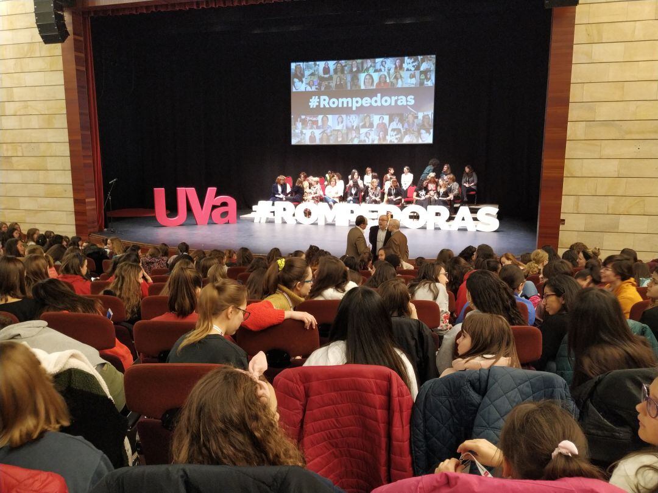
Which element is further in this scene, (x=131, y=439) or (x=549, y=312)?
(x=549, y=312)

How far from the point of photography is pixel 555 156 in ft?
26.0

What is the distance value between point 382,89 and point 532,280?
9.50 metres

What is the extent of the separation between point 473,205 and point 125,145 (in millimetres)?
10255

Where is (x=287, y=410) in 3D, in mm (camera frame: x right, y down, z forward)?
(-144, 574, 1734)

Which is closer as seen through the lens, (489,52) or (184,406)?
(184,406)

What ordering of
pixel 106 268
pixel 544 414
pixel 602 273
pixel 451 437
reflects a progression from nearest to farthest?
pixel 544 414 → pixel 451 437 → pixel 602 273 → pixel 106 268

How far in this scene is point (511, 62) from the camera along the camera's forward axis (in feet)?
42.5

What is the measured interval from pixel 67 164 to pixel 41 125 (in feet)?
3.15

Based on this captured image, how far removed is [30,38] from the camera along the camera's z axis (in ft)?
32.9

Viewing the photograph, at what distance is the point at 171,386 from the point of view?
2.02m

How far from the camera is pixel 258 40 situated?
1365 centimetres

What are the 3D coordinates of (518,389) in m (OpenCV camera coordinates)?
(0.63, 0.48, 1.64)

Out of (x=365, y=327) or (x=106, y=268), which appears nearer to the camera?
(x=365, y=327)

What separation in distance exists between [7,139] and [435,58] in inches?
410

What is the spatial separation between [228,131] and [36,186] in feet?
20.8

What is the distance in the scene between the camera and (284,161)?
51.1ft

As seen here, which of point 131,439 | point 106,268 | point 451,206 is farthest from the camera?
point 451,206

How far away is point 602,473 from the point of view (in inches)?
47.7

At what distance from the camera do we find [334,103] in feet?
45.4

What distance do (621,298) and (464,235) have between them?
22.3 ft

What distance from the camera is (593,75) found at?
7.59m

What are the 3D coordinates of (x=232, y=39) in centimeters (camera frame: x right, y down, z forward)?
(-268, -575, 1378)
